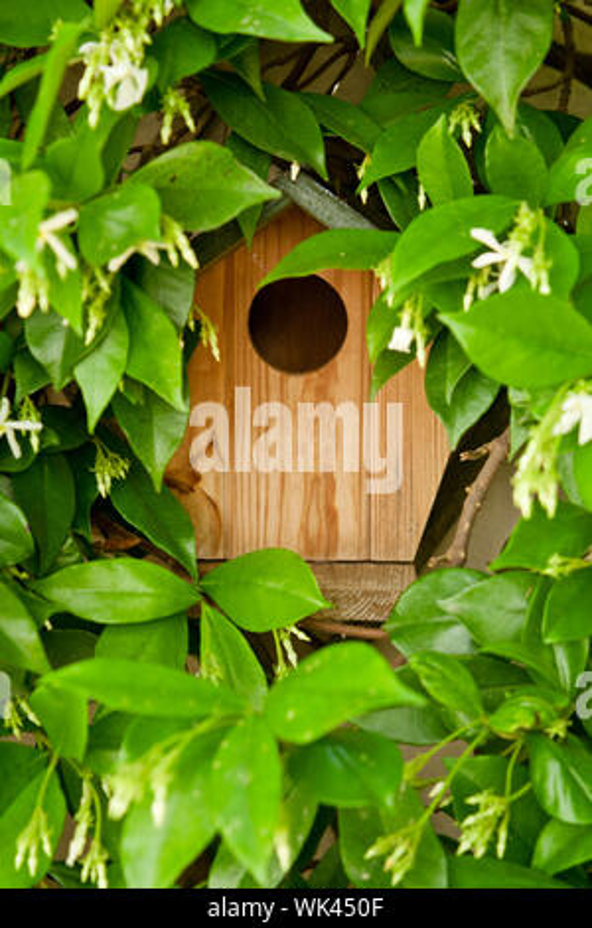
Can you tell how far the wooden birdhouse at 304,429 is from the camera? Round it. 62cm
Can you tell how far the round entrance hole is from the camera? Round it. 64cm
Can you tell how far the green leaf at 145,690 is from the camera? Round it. 44cm
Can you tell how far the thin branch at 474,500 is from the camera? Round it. 59cm
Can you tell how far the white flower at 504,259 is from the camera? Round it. 48cm
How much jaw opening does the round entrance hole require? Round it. 4cm
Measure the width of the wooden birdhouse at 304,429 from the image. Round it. 11cm
